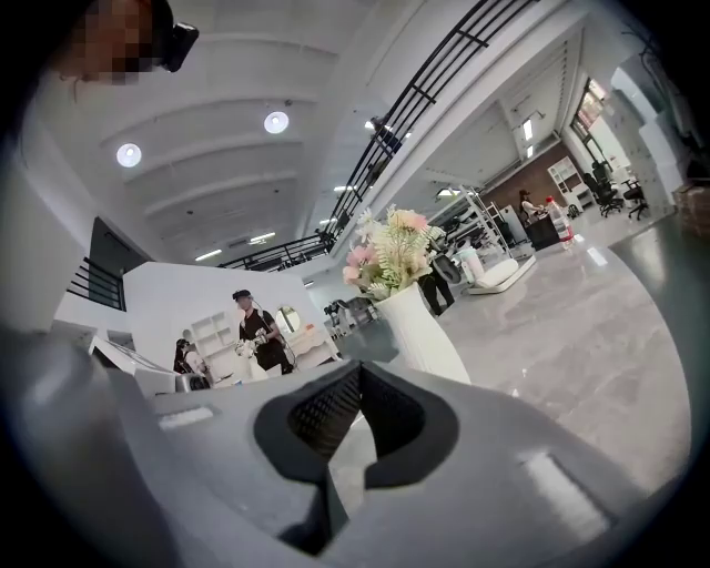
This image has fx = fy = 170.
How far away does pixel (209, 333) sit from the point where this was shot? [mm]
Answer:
around 2486 millimeters
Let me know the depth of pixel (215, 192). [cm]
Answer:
around 450.7 centimeters
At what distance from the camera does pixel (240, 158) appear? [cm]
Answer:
around 403.8 centimeters
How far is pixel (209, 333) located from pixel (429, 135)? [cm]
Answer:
around 514.8 centimeters
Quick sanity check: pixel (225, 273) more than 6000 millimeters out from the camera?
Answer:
no
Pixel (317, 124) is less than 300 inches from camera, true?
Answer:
yes
